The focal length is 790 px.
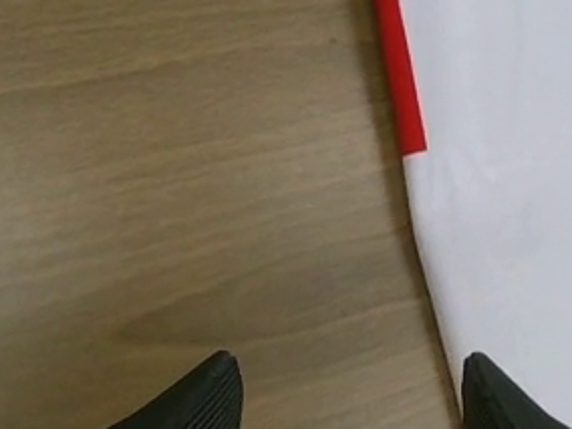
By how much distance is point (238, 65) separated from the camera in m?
0.27

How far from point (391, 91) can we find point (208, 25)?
0.06 meters

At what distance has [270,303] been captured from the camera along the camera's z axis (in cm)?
26.2

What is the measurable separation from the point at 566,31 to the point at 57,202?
0.19 metres

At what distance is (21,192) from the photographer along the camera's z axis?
24.7cm

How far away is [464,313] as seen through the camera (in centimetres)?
26.5

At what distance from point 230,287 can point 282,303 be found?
0.02 m

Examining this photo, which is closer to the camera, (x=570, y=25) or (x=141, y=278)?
(x=141, y=278)

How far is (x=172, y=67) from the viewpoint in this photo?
0.26 m

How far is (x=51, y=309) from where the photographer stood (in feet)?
0.81

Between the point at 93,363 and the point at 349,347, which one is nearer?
the point at 93,363

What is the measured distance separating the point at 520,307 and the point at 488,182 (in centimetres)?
4.6

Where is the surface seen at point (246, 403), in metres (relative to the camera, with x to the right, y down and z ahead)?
(-0.013, 0.062, 0.257)

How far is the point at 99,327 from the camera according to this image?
249 millimetres

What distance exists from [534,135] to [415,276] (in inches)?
2.61

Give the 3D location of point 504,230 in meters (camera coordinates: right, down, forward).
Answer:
(0.077, 0.006, 0.271)

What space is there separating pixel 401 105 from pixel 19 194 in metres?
0.12

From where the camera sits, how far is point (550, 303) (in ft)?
0.90

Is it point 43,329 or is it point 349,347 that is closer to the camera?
point 43,329

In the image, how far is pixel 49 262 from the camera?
247 millimetres

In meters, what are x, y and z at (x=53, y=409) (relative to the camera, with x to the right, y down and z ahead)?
(-0.070, 0.059, 0.243)
